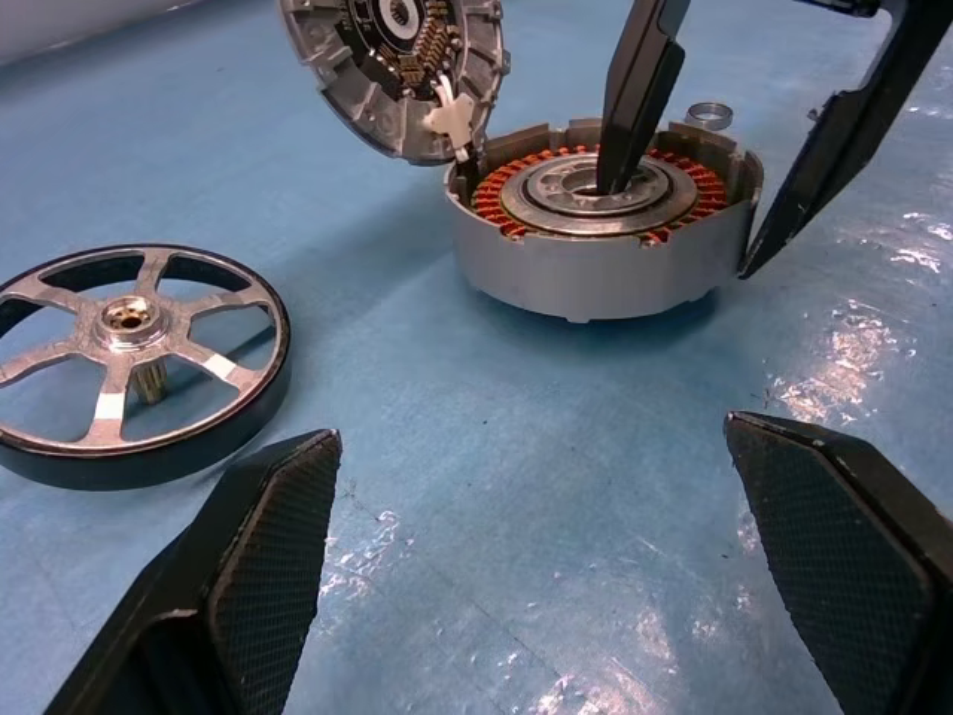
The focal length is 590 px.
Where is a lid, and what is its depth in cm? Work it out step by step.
Pixel: (411, 70)
Edge pixels: (319, 82), (501, 82)
Size in pixels = 501 - 319 = 182 px
Actual size ≈ 5.4 cm
Distance = focal length · actual size / size in pixels = 590 · 5.4 / 182 = 17.5 cm
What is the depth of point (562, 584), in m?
0.133
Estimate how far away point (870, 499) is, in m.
0.069
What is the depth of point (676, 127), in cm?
20.7
